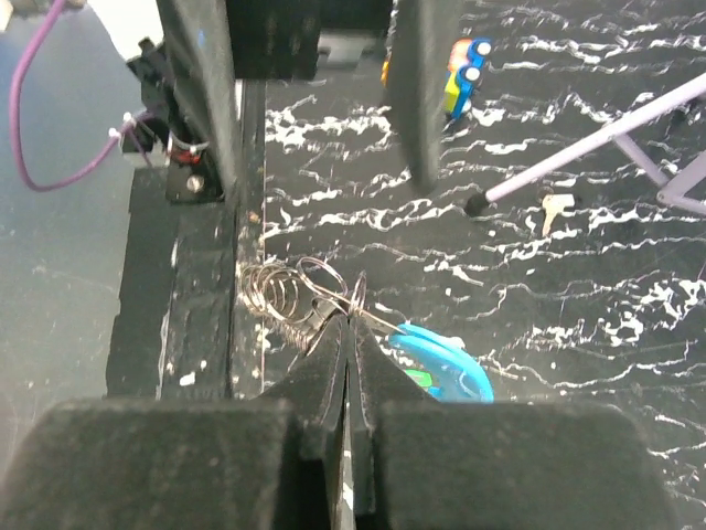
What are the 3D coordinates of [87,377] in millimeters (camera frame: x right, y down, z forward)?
(-262, 106, 422)

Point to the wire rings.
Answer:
(292,293)

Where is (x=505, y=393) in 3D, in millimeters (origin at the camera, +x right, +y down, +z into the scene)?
(148, 120, 418)

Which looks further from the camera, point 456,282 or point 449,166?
point 449,166

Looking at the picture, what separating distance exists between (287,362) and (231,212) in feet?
0.633

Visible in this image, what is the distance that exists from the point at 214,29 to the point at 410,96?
2.62 inches

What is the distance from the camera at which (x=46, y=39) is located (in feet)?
2.021

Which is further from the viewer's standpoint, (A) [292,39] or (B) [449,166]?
(B) [449,166]

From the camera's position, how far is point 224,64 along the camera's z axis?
0.132 m

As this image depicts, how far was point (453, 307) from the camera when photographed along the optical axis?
454 mm

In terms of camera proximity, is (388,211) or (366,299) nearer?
(366,299)

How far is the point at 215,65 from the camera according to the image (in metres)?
0.130

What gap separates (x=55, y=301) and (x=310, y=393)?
19.07 inches

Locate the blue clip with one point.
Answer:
[442, 358]

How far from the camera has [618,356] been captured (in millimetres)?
434

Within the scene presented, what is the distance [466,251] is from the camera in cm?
48.1

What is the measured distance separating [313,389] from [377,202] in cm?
43.6

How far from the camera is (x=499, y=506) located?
0.029 meters

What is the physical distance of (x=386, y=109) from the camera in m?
0.564
